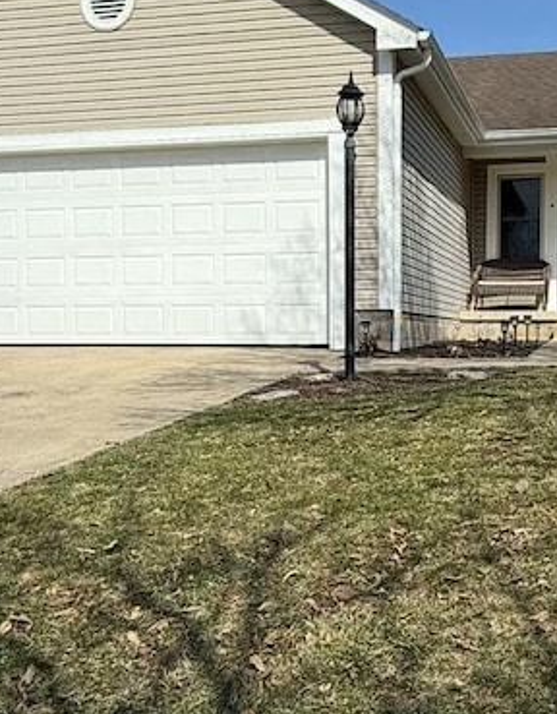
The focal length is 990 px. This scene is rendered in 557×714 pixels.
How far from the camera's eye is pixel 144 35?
11.4 metres

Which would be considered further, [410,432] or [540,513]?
[410,432]

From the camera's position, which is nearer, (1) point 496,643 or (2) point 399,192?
(1) point 496,643

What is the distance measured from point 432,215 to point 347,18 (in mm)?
2779

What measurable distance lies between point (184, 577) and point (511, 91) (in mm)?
13580

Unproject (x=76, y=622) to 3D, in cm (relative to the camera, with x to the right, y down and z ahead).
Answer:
(-67, 90, 344)

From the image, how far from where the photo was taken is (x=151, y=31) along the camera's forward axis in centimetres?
1134

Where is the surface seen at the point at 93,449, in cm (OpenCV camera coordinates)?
(-103, 53, 578)

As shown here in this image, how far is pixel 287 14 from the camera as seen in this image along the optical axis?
10.8m

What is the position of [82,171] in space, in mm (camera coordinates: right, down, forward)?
(-2201, -2115, 11611)

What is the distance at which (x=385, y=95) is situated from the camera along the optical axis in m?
10.3

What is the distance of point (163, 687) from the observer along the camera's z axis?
9.78 ft

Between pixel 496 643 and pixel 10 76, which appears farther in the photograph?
pixel 10 76

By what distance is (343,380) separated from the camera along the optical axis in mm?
7798

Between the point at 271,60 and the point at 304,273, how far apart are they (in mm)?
2336

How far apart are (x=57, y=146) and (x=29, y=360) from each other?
269 cm

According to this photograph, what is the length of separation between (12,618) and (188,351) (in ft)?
24.4

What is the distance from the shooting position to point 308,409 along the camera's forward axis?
647 centimetres

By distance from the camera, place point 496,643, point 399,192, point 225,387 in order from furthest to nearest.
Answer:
point 399,192 → point 225,387 → point 496,643

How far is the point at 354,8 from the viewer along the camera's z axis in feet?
33.7

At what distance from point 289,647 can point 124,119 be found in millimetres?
9131

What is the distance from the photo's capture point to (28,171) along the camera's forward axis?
11859mm

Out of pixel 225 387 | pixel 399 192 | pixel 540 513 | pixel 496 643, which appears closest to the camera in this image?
pixel 496 643
